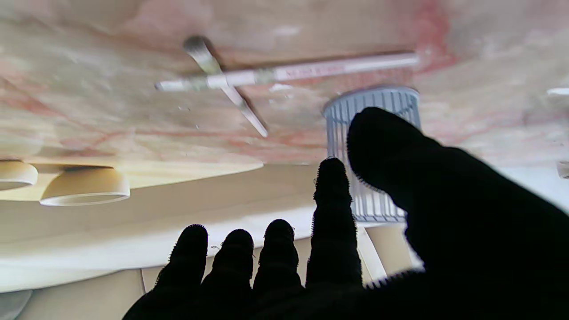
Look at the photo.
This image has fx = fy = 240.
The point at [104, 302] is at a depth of 380 mm.
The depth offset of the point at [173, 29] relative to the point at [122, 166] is -322 mm.
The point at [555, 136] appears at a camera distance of 349 mm.
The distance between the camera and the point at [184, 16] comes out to 114 mm.
